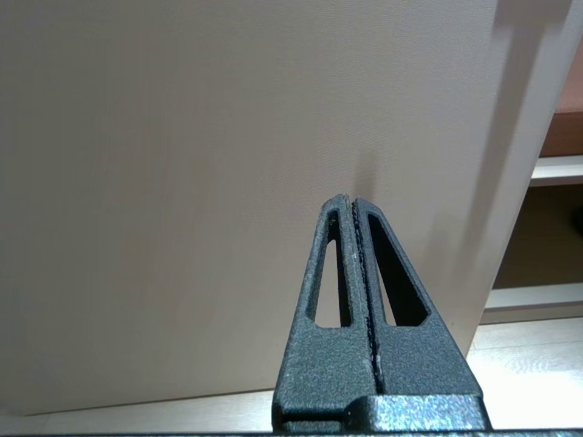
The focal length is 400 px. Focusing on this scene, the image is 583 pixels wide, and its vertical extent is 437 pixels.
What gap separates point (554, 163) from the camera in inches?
25.47

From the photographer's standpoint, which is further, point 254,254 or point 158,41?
point 254,254

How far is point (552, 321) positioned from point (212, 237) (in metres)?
0.83

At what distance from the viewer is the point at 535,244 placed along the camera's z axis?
38.80 inches

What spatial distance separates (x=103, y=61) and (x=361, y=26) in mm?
256

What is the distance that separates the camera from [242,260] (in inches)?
22.90

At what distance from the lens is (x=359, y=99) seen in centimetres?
43.4

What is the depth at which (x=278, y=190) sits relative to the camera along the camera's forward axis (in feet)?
1.66

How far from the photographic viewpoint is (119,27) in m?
0.38

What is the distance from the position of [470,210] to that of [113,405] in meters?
0.81

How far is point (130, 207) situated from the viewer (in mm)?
513

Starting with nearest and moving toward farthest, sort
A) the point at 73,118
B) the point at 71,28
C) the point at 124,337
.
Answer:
the point at 71,28
the point at 73,118
the point at 124,337

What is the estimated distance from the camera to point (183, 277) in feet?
1.96

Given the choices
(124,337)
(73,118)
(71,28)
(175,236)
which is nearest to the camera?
(71,28)

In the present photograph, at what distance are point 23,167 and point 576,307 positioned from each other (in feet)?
3.55

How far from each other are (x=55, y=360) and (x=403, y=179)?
0.68 meters

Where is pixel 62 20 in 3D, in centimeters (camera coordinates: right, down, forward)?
(-20.9, -18.2, 37.6)

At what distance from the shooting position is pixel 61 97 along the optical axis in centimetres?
42.1

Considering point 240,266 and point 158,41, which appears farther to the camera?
point 240,266

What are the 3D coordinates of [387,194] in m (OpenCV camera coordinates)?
(0.128, -0.031, 0.518)

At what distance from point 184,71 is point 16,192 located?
0.27 m

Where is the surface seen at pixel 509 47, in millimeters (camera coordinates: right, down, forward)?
(230, -180, 403)

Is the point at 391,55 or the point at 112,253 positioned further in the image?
the point at 112,253
